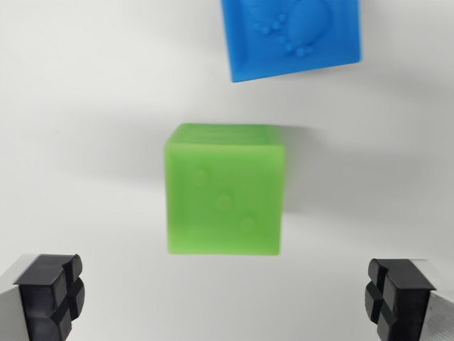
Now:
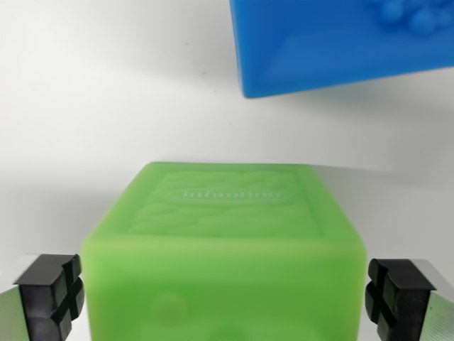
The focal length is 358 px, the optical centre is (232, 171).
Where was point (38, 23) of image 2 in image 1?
[123, 45]
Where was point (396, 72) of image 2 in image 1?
[293, 72]
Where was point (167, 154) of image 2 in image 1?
[191, 118]
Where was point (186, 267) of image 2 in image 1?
[207, 157]
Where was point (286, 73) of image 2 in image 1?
[249, 72]
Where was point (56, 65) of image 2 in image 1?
[132, 68]
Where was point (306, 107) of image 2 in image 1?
[269, 91]
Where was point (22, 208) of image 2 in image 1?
[108, 150]
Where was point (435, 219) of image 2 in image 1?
[345, 156]
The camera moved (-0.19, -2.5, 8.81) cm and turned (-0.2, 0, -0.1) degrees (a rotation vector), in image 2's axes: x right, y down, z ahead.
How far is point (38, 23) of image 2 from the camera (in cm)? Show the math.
In image 1: (123, 45)
Lens distortion: small
Without the rotation = (123, 45) rotated by (0.2, 0, 0.1) degrees = (123, 43)
Disparity in x = 123 - 38 = 85 px
Pixels from centre = 123 - 232 = -109 px
Depth = (focal length · move right - pixels from centre · move ahead) / disparity = (358 · (-0.19) - (-109) · 8.81) / 85 = (-68.02 - (-960.29)) / 85 = 892.27 / 85 = 10.5 cm
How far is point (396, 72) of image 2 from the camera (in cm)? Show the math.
In image 1: (293, 72)
Lens distortion: small
Without the rotation = (293, 72) rotated by (0.2, 0, 0.1) degrees = (293, 71)
Disparity in x = 293 - 396 = -103 px
Pixels from centre = 293 - 232 = 61 px
Depth = (focal length · move right - pixels from centre · move ahead) / disparity = (358 · (-0.19) - 61 · 8.81) / (-103) = (-68.02 - 537.41) / (-103) = -605.43 / (-103) = 5.9 cm
